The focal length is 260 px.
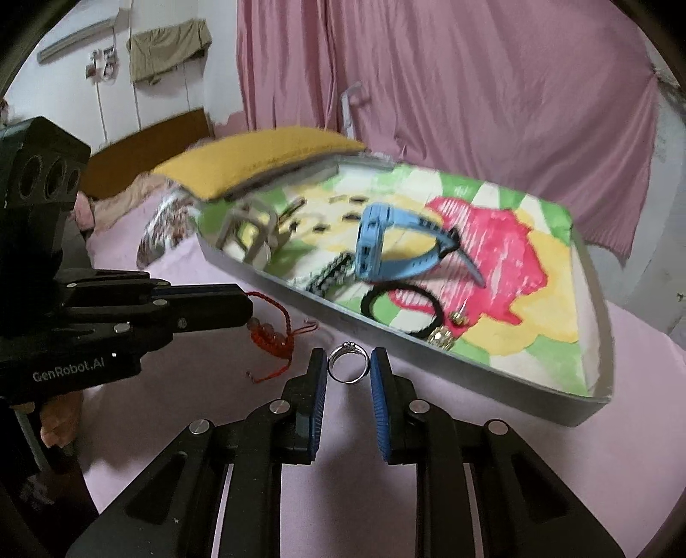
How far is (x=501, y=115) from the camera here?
78.6cm

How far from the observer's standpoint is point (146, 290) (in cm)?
12.7

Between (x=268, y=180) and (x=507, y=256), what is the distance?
0.60 meters

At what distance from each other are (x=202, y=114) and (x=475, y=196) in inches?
105.61

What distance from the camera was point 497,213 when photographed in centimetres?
26.2

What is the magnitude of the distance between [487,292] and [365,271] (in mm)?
99

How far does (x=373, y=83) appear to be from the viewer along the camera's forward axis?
1040 millimetres

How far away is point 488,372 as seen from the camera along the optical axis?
0.11m

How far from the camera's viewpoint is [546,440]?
101 millimetres

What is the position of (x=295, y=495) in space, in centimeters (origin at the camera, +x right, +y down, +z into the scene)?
(-2.4, 10.1, 9.8)

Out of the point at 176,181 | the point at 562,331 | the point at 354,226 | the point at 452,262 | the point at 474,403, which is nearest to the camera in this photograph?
the point at 474,403

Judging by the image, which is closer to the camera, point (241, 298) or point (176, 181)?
point (241, 298)

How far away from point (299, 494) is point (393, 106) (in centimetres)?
143.0

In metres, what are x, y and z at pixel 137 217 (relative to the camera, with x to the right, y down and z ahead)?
(-1.319, -0.457, 1.250)

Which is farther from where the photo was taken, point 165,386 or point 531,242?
point 531,242

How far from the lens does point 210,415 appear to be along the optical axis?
12.9 cm

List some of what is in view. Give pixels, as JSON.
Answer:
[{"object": "red cord bracelet", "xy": [275, 326]}, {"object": "silver ring", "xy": [348, 363]}]

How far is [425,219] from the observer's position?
173mm
